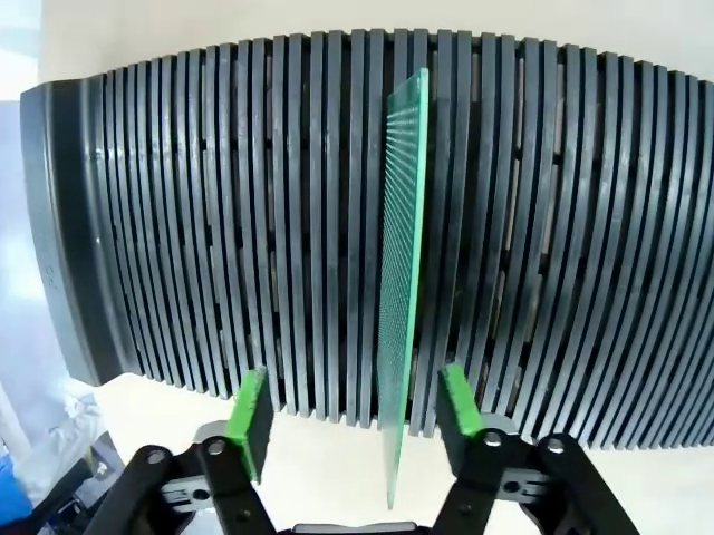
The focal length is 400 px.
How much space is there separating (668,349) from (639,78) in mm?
119

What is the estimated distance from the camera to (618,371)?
0.15 meters

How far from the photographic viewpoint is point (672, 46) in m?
0.12

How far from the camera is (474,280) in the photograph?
0.15 metres

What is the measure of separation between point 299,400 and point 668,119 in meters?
0.21

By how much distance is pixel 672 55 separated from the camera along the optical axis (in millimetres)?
119

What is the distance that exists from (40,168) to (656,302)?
30.1 centimetres

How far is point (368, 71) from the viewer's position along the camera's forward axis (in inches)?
5.46

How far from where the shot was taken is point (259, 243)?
17.1 centimetres

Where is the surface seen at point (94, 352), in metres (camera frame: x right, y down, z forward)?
(-0.153, 0.046, 0.198)

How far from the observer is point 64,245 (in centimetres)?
17.6

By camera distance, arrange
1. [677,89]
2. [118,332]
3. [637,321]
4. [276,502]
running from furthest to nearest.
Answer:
[276,502] → [118,332] → [637,321] → [677,89]

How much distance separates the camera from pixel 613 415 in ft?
0.52

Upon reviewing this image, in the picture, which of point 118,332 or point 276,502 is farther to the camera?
point 276,502

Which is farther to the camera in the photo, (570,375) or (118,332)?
(118,332)

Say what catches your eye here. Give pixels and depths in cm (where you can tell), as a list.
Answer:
- PCB (401, 280)
- black slotted rack (169, 223): 17.7 cm

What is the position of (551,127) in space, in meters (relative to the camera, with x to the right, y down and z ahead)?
(0.070, -0.053, 0.127)
